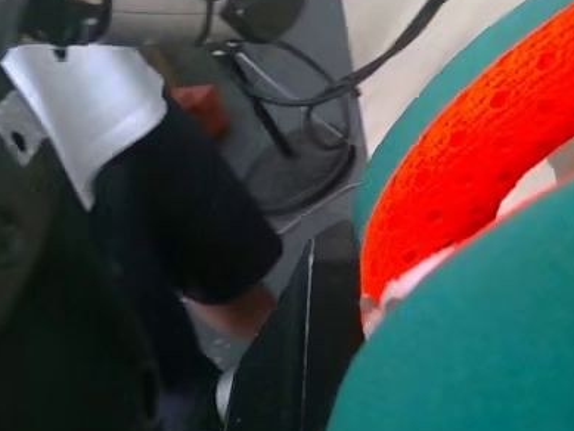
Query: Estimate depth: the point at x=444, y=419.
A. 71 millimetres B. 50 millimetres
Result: B
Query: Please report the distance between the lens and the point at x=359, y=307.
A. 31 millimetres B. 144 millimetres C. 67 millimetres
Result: C
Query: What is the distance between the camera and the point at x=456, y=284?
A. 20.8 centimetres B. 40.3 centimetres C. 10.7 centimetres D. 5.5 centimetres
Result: D
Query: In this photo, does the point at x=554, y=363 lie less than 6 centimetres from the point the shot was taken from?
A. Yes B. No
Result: A
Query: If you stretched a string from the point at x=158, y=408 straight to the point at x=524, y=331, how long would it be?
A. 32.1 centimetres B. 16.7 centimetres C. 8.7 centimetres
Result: A
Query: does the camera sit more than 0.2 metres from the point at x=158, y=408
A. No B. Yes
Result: B
